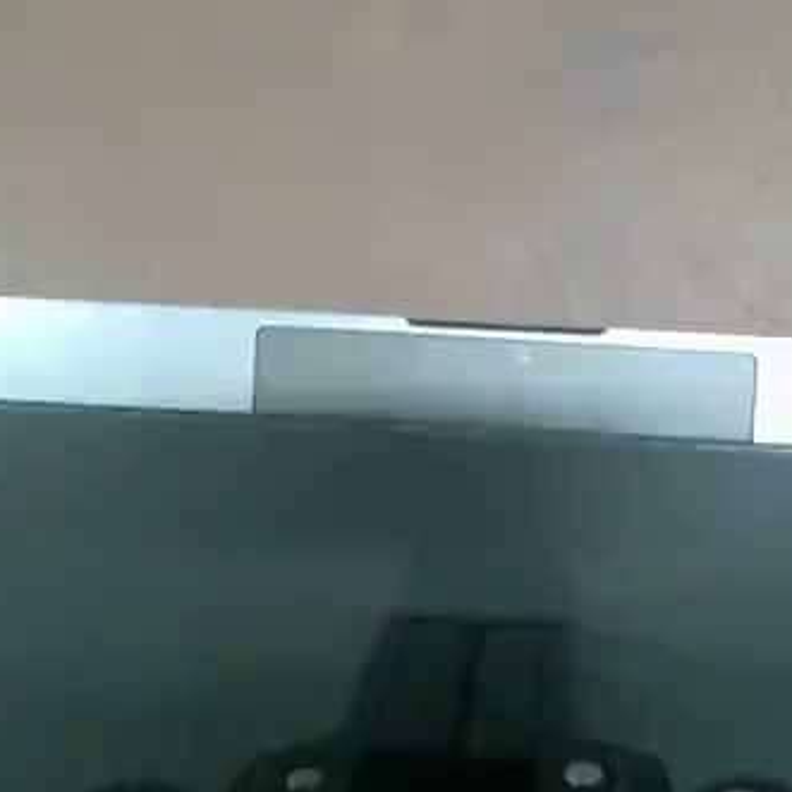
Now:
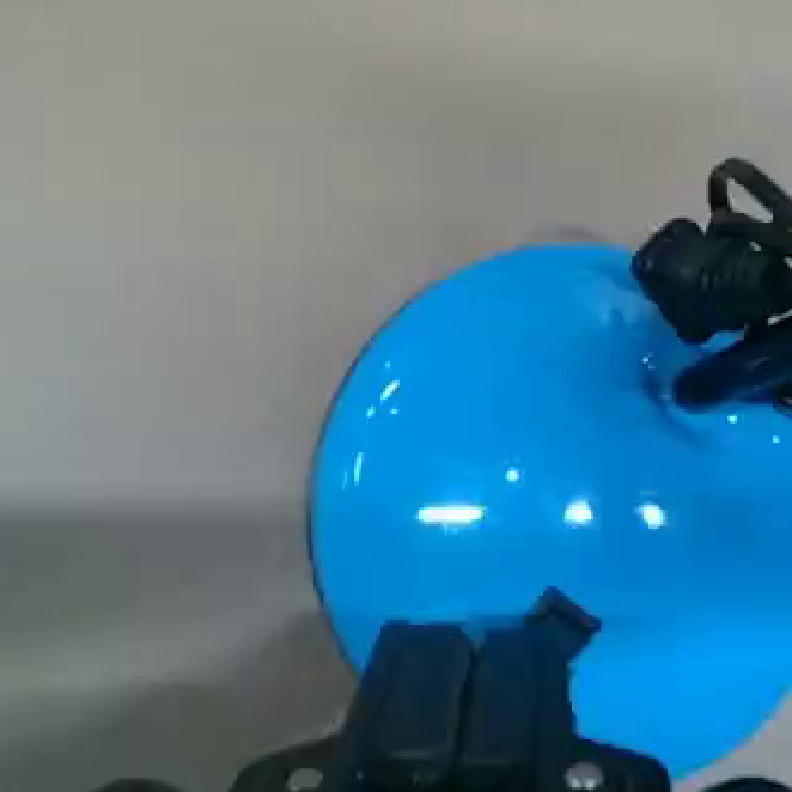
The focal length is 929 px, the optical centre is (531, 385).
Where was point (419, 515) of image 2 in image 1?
out of view
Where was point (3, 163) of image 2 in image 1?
out of view
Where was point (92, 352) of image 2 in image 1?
out of view
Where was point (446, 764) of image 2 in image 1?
on the gripper
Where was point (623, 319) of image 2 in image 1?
out of view
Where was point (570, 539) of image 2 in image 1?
out of view
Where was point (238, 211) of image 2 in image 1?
out of view
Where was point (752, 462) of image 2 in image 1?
out of view
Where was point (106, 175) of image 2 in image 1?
out of view
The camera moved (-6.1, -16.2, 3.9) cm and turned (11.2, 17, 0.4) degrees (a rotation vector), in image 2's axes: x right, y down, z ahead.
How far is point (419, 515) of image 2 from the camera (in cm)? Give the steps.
Same point in image 1: out of view, so can't triangulate
Depth ~ 22.7 cm
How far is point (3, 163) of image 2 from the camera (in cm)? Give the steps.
Same point in image 1: out of view, so can't triangulate
Depth ~ 22.3 cm
